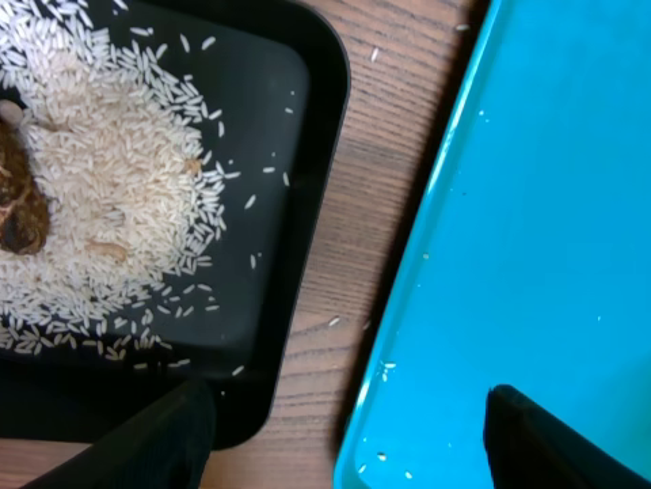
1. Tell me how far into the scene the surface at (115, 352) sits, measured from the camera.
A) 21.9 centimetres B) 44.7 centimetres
A) 21.9 centimetres
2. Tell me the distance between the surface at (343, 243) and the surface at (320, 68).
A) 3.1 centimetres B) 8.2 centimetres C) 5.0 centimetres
B) 8.2 centimetres
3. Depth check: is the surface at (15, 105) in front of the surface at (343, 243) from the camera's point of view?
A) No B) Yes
B) Yes
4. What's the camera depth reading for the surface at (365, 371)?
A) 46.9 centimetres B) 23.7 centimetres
B) 23.7 centimetres
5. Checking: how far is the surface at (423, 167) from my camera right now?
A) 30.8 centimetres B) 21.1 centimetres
B) 21.1 centimetres
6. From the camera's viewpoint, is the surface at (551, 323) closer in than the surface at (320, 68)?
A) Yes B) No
B) No
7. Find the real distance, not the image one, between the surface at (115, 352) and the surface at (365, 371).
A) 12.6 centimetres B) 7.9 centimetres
A) 12.6 centimetres
